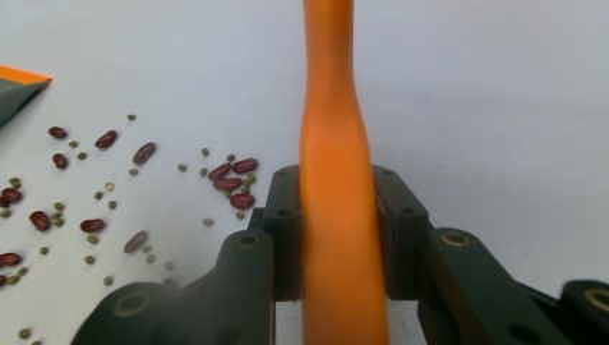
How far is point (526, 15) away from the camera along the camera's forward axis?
0.216 metres

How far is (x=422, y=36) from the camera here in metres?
0.223

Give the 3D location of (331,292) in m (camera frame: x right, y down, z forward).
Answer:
(0.006, 0.028, 0.073)

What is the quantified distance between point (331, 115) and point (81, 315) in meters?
0.177

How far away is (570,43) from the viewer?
0.651ft

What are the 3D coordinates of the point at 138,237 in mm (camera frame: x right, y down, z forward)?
(-96, 38, 180)

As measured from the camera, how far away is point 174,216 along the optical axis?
7.33 inches

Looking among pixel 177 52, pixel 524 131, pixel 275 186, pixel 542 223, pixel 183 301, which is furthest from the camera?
pixel 177 52

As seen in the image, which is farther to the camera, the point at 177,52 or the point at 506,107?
the point at 177,52

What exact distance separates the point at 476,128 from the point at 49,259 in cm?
26.5

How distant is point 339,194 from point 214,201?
0.404ft

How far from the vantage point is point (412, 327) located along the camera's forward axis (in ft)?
0.442

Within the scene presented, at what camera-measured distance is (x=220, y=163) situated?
0.653 feet

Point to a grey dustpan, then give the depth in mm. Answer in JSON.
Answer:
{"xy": [17, 86], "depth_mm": 255}

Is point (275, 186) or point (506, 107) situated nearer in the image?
point (275, 186)

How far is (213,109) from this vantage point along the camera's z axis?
22.2 centimetres

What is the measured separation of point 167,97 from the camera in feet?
0.776

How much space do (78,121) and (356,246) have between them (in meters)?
0.256
